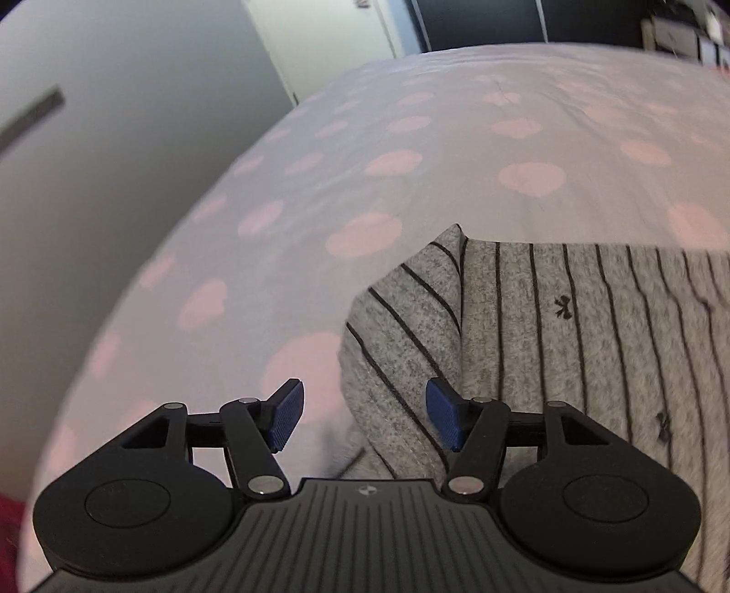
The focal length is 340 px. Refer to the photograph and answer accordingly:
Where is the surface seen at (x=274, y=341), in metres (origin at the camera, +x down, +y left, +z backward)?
(0.024, 0.062, -0.220)

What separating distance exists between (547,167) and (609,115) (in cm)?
20.0

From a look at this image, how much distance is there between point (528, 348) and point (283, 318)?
0.521 ft

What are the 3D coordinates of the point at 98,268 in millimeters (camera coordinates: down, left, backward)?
(-134, 980, -950)

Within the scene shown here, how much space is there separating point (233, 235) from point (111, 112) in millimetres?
1218

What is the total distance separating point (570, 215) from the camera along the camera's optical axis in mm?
212

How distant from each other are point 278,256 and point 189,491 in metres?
0.251

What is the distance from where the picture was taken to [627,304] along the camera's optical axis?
0.498ft

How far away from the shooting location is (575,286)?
17.2 centimetres

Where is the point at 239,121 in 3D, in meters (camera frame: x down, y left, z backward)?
(-1.024, 0.715, -1.602)

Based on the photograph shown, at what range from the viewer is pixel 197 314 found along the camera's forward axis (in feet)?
0.899

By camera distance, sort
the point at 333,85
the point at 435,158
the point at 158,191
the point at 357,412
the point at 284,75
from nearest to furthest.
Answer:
the point at 357,412, the point at 435,158, the point at 333,85, the point at 158,191, the point at 284,75

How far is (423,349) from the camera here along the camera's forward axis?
0.178m

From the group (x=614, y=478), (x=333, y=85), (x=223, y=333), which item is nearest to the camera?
(x=614, y=478)

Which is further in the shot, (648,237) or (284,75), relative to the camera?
(284,75)

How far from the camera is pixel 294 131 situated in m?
0.571

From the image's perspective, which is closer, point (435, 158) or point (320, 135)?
point (435, 158)

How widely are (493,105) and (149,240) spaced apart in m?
1.319

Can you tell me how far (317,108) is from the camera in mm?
655

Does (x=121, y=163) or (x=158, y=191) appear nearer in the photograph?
(x=121, y=163)

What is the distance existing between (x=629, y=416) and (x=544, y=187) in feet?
0.645

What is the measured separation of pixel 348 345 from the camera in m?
0.198

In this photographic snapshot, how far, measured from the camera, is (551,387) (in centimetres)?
14.1
